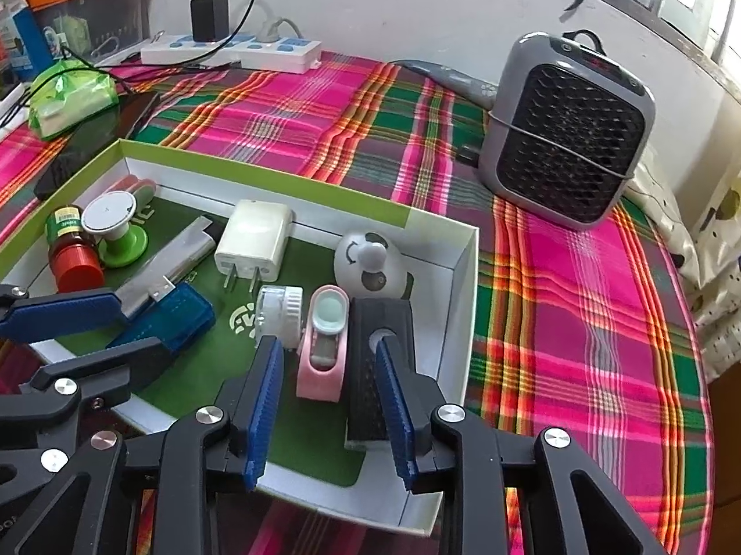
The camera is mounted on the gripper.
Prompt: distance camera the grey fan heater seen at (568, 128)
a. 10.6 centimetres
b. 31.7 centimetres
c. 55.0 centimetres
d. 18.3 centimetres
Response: d.

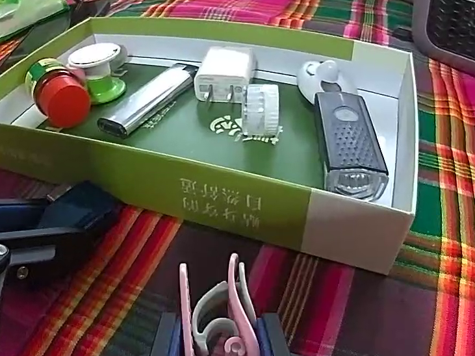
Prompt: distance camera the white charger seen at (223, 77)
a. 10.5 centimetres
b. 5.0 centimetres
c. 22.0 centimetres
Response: c.

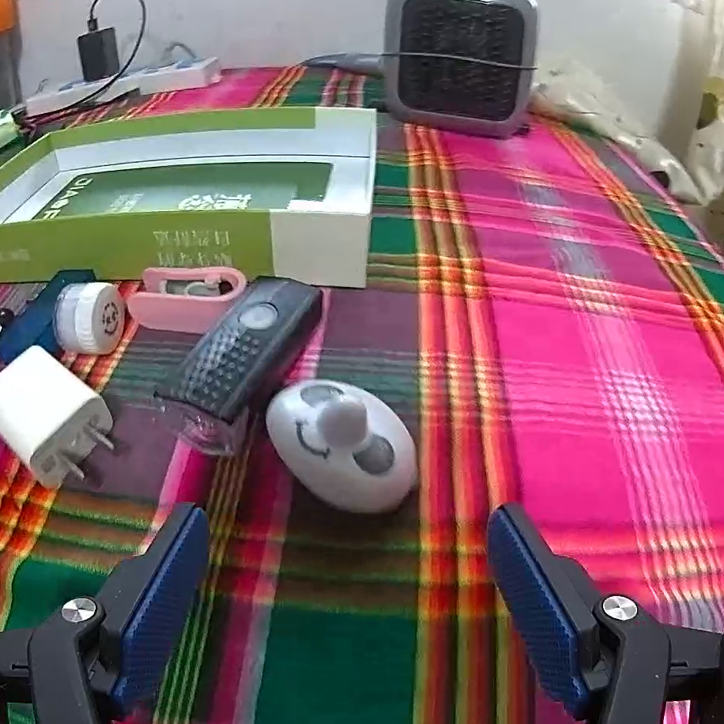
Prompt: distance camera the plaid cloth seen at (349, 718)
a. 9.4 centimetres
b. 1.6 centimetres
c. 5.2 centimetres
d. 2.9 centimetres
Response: a.

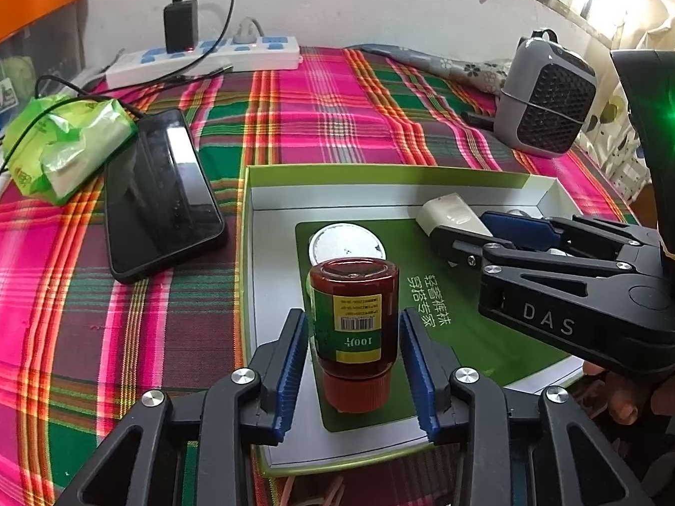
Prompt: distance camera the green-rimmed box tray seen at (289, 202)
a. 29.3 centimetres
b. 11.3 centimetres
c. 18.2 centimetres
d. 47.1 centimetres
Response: c.

